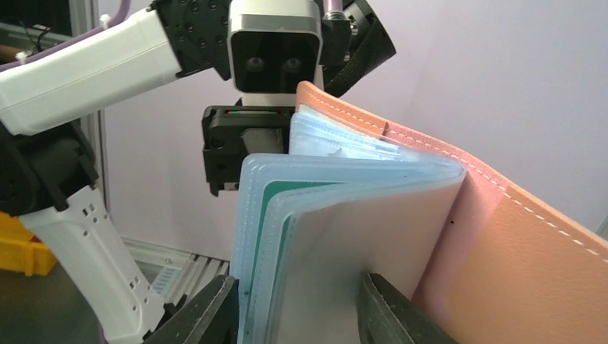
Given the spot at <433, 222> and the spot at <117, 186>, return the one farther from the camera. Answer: the spot at <117, 186>
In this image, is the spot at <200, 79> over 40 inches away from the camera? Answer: no
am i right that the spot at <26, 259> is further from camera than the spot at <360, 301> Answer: yes
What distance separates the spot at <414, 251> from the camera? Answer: 4.0 inches
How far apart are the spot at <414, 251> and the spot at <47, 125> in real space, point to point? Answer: 13.1 inches
